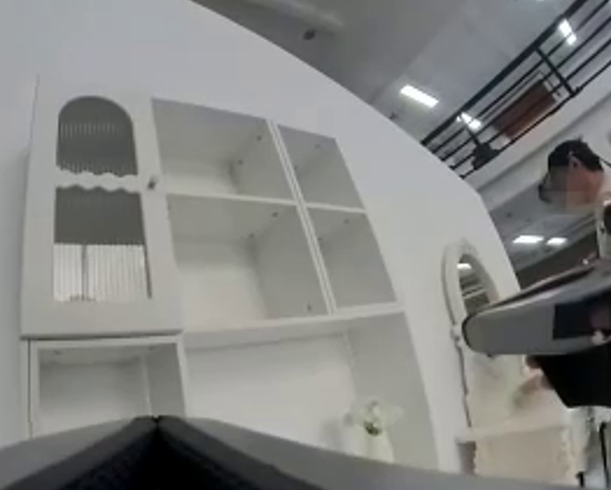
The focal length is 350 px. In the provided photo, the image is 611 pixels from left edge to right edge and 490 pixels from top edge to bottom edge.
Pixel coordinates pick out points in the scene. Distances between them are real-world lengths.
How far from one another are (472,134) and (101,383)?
19.578ft

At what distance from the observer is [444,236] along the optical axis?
2.13 metres

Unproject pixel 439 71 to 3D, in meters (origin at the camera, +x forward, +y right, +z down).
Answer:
(6.399, 2.582, -3.061)

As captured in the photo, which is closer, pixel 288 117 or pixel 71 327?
pixel 71 327

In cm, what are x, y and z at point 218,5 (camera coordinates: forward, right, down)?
(465.5, -104.5, -361.2)

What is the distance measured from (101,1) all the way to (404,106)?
6361 millimetres

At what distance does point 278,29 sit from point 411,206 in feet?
15.46

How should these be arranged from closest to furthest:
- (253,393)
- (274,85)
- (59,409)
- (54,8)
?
(59,409) → (253,393) → (54,8) → (274,85)

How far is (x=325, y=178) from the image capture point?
4.324 feet

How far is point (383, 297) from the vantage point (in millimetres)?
1116

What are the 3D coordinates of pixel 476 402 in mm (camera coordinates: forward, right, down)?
(1594, 812, 685)

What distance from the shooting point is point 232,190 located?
1.21 meters

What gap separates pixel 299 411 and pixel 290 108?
1370 millimetres

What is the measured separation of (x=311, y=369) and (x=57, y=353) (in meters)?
0.78

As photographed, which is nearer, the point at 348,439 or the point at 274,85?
the point at 348,439

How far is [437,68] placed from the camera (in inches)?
249.57

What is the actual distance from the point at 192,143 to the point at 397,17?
6.17m

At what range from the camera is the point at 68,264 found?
20.52 inches

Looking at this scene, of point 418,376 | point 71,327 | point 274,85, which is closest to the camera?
point 71,327

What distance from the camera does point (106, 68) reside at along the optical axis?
3.687 ft

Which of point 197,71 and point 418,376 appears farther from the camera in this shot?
point 197,71

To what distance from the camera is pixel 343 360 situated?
3.929 feet

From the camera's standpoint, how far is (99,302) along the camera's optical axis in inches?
20.95
